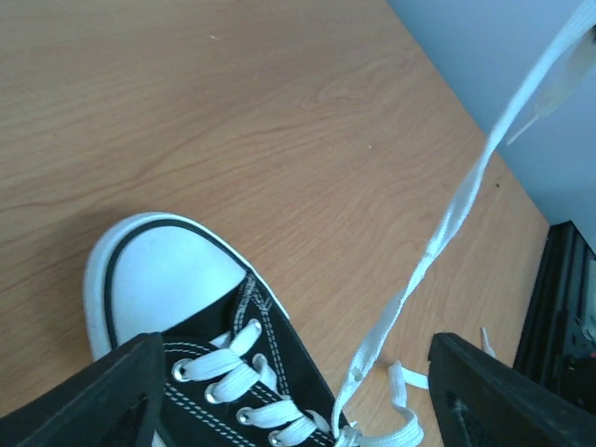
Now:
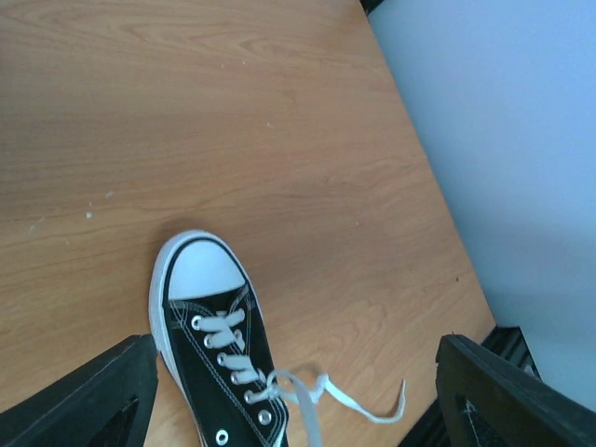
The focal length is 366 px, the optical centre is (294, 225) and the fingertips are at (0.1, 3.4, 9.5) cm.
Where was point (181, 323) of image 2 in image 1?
[156, 381]
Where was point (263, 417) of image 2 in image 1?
out of view
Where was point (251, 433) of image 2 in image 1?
out of view
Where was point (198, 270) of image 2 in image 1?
[161, 279]
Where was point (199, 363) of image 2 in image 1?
[207, 433]
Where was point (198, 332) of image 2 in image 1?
[191, 385]
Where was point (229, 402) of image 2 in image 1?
out of view
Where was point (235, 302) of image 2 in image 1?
[239, 312]
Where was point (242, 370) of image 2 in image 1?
[286, 425]
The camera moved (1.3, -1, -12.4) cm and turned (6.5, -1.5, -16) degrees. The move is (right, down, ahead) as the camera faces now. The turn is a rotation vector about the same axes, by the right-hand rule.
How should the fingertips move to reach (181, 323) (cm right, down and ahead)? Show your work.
Match in image 1: (156, 381)
Lens distortion: small
With the camera's turn undone = (156, 381) rotated by (-6.5, 1.5, 16) degrees = (115, 384)
Parallax in x = 115 - 181 = -66 px
Pixels from centre = 115 - 294 = -179 px
Depth = (focal length * move right - pixels from centre * move ahead) / parallax = (366 * 1.3 - (-179) * (-12.4)) / (-66) = (475.8 - 2219.6) / (-66) = -1743.8 / (-66) = 26.4 cm
Right of the camera = (x - centre x) * depth / focal length = (181 - 294) * 26.4 / 366 = -8.2 cm
Down from the camera = (y - centre y) * depth / focal length = (323 - 225) * 26.4 / 366 = 7.1 cm
From the fingertips = (right, down, depth) - fingertips = (-8.2, 7.1, 26.4) - (0.1, 3.4, 9.5) = (-8.3, 3.7, 16.9) cm
Between the fingers? no
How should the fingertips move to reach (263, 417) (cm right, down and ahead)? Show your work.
Match in image 1: out of view, so can't triangulate
Estimated depth ~ 26.4 cm
Right of the camera ~ -2.3 cm
Down from the camera ~ 14.0 cm
From the fingertips = (right, down, depth) - fingertips = (-2.3, 14.0, 26.4) - (0.1, 3.4, 9.5) = (-2.4, 10.6, 16.9) cm
Between the fingers? no
